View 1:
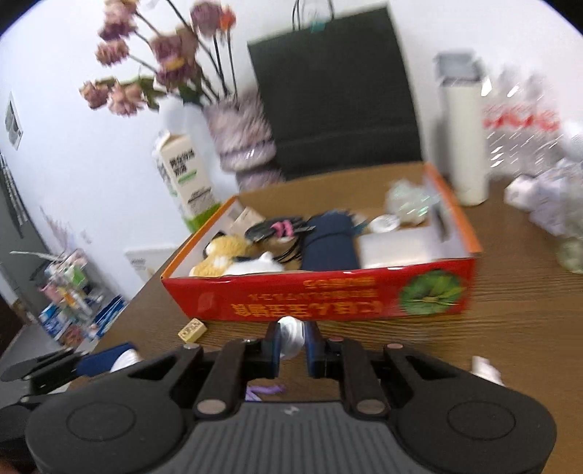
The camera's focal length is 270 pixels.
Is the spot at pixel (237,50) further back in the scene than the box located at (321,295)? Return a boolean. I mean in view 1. true
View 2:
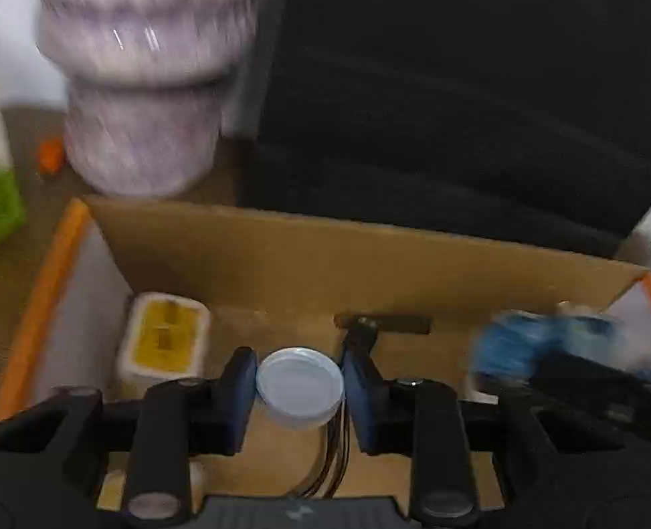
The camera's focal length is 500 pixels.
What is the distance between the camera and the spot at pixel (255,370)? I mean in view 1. Close to 8.9 centimetres.
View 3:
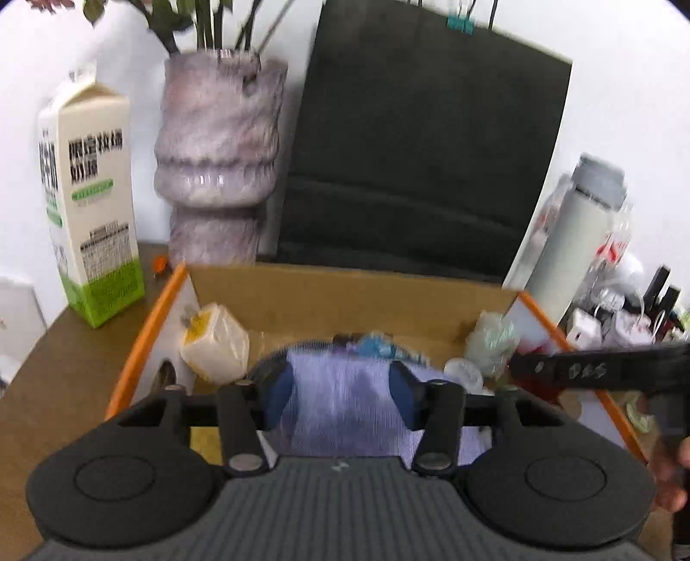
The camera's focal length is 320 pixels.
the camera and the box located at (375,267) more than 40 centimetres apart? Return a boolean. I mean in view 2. false
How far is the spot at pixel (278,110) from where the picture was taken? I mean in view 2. Around 25.5 centimetres.
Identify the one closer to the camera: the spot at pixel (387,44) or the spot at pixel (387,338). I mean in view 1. It's the spot at pixel (387,338).
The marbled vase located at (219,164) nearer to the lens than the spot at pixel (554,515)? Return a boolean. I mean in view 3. false
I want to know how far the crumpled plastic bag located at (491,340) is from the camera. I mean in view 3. About 25.9 centimetres.
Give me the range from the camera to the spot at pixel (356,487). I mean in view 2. Somewhere near 22.1 centimetres.
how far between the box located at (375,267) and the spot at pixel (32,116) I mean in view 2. 29.4 centimetres or so.
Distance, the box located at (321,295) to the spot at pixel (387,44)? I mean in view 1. About 35.5 centimetres.
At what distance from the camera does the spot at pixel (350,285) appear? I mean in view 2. Depth: 26.3 centimetres.
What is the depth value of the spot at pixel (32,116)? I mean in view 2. It's roughly 33.5 centimetres from the lens.
